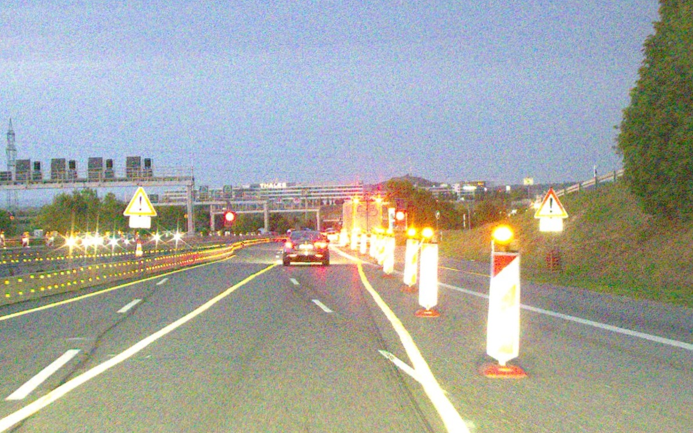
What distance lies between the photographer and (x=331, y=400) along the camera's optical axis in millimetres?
17236

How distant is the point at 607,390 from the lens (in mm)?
18392

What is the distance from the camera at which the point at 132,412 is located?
52.4 feet

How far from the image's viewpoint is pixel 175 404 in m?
16.8

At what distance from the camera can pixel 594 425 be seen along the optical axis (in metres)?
15.2

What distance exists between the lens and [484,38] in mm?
20292

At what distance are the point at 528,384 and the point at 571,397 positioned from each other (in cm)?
155

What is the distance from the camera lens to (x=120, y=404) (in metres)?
16.6

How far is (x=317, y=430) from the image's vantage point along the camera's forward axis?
14.6m

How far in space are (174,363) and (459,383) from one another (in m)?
3.75

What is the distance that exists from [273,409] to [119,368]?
4519 mm

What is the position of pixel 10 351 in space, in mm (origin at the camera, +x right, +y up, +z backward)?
(-4002, -1598, -23569)

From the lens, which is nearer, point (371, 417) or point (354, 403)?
point (371, 417)

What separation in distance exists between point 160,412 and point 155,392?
1.87 metres

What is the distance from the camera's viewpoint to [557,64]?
799 inches

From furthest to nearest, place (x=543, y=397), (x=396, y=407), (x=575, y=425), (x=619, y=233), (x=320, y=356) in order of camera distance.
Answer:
(x=619, y=233)
(x=320, y=356)
(x=543, y=397)
(x=396, y=407)
(x=575, y=425)

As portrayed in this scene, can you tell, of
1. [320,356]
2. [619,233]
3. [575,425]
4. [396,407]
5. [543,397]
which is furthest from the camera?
[619,233]

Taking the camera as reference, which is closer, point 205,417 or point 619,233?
point 205,417

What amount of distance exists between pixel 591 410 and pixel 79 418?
420cm

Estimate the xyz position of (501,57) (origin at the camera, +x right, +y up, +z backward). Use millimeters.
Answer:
(1584, 1612, -20381)

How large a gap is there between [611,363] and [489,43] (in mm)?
4056

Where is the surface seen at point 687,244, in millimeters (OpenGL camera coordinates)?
(10546, -880, -61725)

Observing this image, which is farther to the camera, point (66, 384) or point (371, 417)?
point (66, 384)
